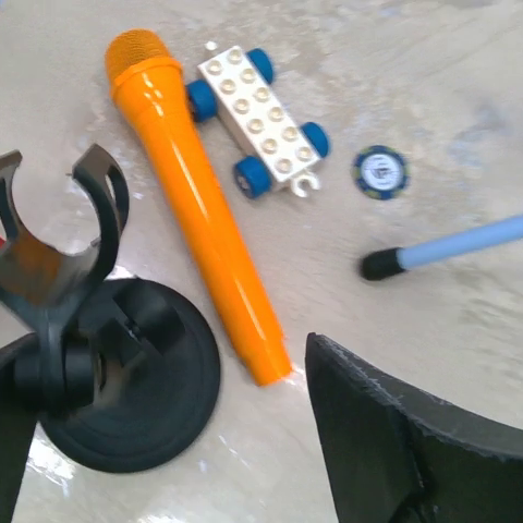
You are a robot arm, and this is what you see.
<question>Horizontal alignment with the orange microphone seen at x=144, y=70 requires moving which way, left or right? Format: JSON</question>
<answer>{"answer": "left"}</answer>
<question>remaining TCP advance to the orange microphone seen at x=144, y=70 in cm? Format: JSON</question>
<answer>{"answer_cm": 19.5}</answer>
